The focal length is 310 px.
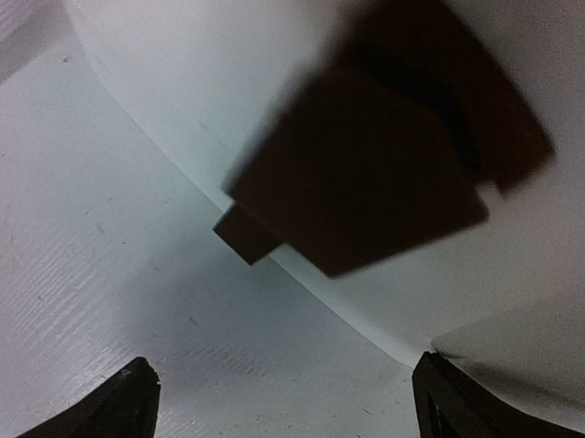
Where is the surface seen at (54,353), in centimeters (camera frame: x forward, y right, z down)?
(11.6, -11.4, 6.6)

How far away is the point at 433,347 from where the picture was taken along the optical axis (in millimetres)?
91

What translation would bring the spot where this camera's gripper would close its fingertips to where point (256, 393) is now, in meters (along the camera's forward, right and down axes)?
(0.045, -0.015, 0.035)

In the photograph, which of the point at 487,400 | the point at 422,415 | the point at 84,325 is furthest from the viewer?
the point at 84,325

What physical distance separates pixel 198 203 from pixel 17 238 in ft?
0.324

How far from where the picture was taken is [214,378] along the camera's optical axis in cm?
13.5

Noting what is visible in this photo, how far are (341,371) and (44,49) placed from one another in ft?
0.821

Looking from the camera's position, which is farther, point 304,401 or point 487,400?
point 304,401

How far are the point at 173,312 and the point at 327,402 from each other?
9.3cm

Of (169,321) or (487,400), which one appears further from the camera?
(169,321)

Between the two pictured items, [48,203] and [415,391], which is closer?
[415,391]

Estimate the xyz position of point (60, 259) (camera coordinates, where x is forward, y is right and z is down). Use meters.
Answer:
(0.124, -0.108, 0.019)

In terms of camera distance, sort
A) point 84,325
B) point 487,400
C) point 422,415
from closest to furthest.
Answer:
point 487,400 → point 422,415 → point 84,325

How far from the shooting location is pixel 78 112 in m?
0.133

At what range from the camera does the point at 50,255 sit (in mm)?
122

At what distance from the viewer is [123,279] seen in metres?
0.131

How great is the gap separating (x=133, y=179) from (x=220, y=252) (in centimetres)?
5.5

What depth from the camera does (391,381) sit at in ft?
0.516

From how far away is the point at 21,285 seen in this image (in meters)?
0.116

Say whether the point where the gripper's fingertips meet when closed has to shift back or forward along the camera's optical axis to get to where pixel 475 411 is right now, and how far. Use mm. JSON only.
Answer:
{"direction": "back", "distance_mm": 34}

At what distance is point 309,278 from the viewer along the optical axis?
0.447 feet

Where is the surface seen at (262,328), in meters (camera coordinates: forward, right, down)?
(0.144, -0.011, 0.052)

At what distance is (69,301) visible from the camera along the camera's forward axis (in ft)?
0.402

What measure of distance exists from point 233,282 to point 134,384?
7.0 centimetres

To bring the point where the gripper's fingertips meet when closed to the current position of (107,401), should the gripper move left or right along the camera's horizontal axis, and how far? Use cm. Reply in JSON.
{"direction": "left", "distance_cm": 4.8}

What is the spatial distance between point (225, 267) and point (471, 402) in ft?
0.374

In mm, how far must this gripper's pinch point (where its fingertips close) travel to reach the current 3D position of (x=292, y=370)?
56
